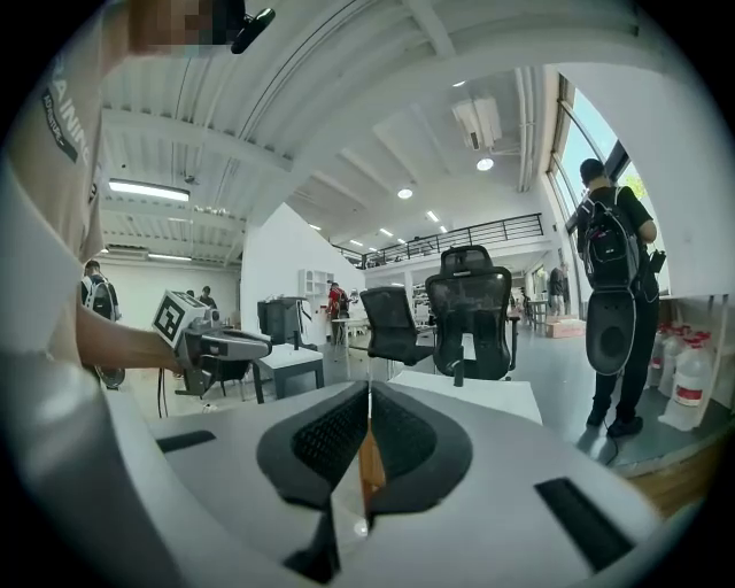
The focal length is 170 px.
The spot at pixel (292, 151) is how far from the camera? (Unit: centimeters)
152.5
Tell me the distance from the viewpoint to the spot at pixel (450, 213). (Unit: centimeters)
587.1
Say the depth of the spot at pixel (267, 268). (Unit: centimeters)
315.1
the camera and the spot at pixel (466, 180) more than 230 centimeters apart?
yes
